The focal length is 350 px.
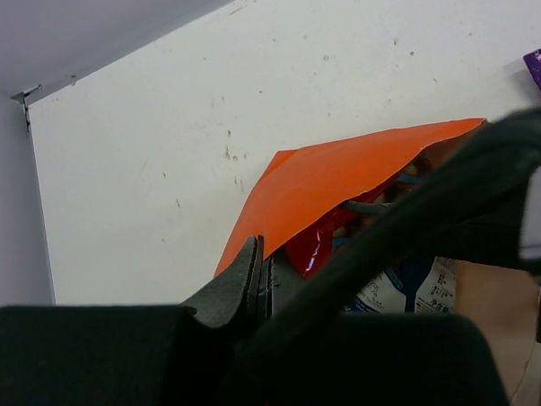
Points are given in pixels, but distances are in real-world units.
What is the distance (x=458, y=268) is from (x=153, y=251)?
1.188 feet

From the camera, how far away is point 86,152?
533mm

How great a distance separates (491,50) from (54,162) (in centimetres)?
62.5

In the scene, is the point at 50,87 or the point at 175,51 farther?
the point at 50,87

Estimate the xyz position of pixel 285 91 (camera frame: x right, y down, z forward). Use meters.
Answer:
(0.020, -0.149, 0.466)

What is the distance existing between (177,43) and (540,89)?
482 mm

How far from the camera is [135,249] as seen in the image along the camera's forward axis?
18.62 inches

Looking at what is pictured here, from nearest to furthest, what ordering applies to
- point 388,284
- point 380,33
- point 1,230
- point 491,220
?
1. point 491,220
2. point 388,284
3. point 380,33
4. point 1,230

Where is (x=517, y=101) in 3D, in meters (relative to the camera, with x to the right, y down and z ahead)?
(0.281, -0.116, 0.385)

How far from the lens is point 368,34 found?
1.487ft

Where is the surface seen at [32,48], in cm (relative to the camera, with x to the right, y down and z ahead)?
(-36.5, -23.8, 54.4)

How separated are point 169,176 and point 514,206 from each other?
16.56 inches

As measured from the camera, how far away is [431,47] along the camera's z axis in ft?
1.398

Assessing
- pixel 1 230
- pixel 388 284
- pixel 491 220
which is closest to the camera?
pixel 491 220

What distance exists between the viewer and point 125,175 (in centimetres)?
50.5

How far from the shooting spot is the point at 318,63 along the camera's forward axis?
18.23 inches

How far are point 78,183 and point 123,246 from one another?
0.427ft

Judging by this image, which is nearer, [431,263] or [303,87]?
[431,263]

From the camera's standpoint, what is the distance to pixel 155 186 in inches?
19.14

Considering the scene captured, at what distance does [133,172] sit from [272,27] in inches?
11.23

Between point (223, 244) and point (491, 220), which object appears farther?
point (223, 244)

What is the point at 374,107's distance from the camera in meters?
0.429

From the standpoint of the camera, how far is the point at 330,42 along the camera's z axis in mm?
465
